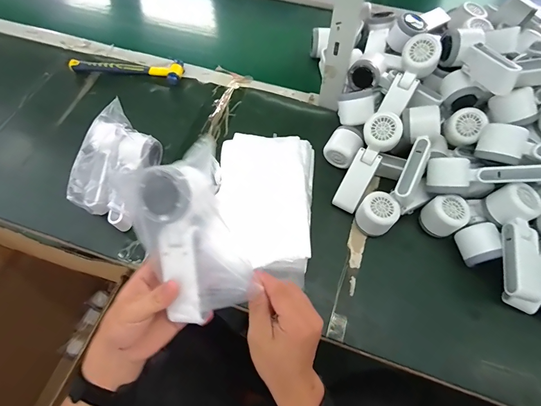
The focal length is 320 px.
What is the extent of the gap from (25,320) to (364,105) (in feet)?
3.332

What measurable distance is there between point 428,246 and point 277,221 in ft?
0.801

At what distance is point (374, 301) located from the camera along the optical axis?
19.00 inches

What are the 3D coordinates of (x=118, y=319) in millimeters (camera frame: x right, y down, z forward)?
(-156, 119, 331)

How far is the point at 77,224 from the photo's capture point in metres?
0.548

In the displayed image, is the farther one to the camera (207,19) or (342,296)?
(207,19)

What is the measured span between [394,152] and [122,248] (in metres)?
0.488

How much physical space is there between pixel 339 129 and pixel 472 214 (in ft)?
0.824

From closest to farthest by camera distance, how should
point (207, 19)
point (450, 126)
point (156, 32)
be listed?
1. point (450, 126)
2. point (156, 32)
3. point (207, 19)

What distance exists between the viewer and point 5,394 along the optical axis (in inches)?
33.09

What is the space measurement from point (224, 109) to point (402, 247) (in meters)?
0.416

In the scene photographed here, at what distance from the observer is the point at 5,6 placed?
4.660 feet

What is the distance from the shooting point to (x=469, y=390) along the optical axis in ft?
1.417

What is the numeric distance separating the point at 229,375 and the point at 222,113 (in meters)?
0.525

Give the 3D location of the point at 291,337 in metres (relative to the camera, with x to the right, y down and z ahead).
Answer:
(0.021, 0.133, 0.320)

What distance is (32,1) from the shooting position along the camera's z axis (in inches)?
56.27

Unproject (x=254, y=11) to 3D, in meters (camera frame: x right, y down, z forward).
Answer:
(-0.079, -0.931, 1.568)

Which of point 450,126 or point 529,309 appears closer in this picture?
point 529,309

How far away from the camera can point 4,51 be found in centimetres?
75.2

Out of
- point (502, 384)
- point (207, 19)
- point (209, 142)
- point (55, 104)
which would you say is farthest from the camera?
point (207, 19)

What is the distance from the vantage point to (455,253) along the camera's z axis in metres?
0.506

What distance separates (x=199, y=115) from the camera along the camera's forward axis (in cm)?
64.8

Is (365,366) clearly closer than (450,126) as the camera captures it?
No
